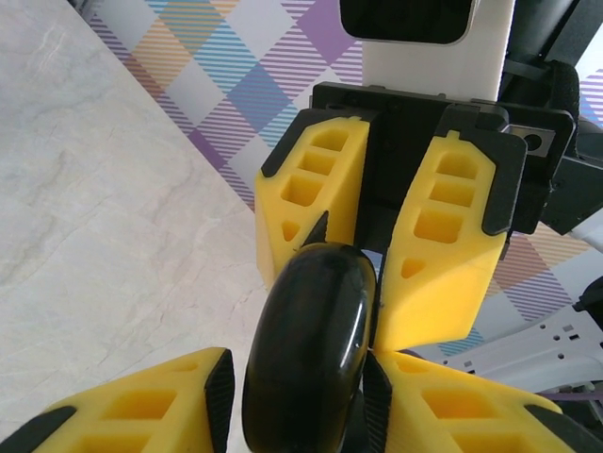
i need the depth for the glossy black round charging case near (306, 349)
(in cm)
The camera is 6.9 cm from the glossy black round charging case near (306, 349).

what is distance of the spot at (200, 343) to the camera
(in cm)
I'd say 42.3 cm.

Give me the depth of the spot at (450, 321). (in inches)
The camera is 3.7 in from the spot at (450, 321).

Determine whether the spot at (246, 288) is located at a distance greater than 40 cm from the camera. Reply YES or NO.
YES

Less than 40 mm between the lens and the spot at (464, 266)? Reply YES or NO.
NO

